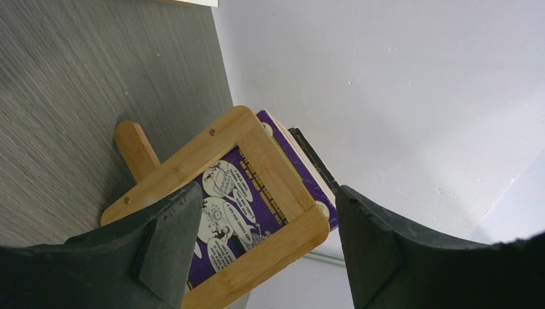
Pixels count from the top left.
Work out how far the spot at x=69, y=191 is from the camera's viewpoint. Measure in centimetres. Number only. 26.3
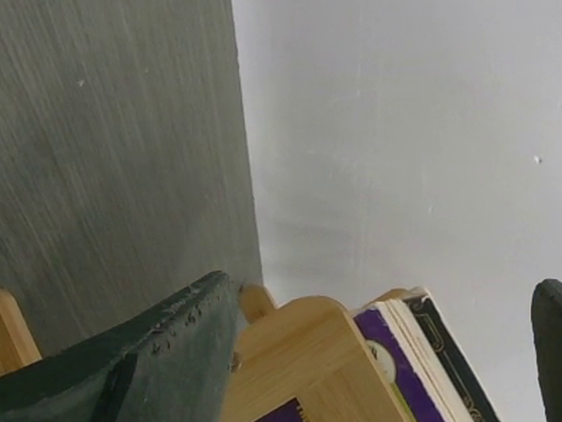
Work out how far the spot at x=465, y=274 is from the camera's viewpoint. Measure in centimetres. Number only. 57.1
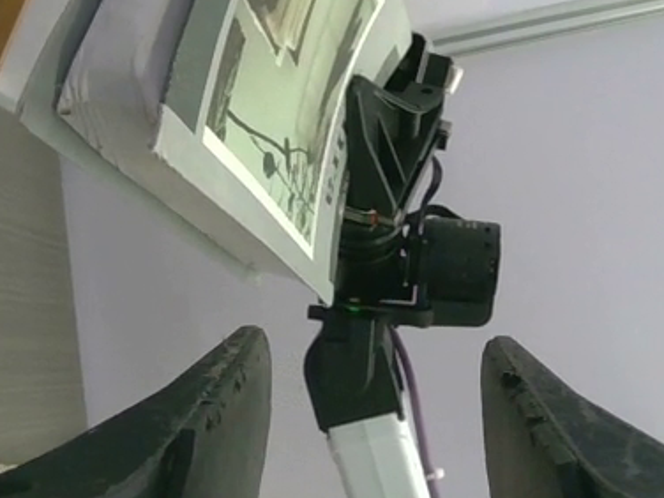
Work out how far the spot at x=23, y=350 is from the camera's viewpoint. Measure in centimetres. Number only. 84.5
